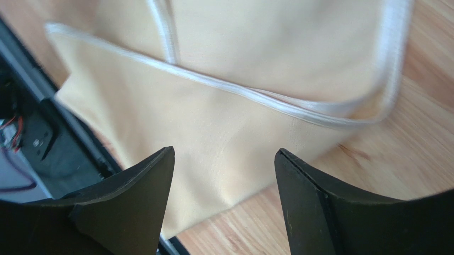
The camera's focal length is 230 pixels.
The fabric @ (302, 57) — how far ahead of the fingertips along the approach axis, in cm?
6.4 cm.
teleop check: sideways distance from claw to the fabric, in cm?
Right: 5.8 cm.
